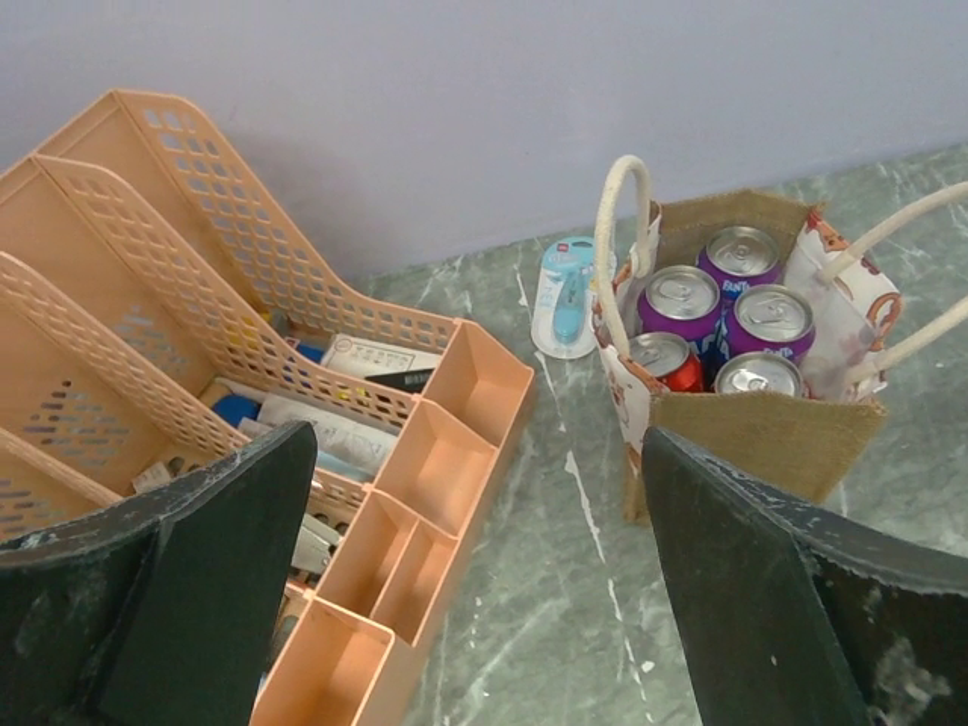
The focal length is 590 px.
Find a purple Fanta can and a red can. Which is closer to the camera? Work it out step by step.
Purple Fanta can: at (741, 256), depth ≈ 46.5 cm
Red can: at (663, 354), depth ≈ 41.7 cm
Compare the depths: 41.7 < 46.5
Closer: red can
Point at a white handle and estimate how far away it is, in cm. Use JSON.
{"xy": [629, 162], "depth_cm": 34.1}
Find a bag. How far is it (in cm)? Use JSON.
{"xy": [791, 442], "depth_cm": 37.1}
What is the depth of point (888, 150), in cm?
66.5
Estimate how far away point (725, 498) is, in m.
0.10
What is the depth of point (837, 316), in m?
0.44
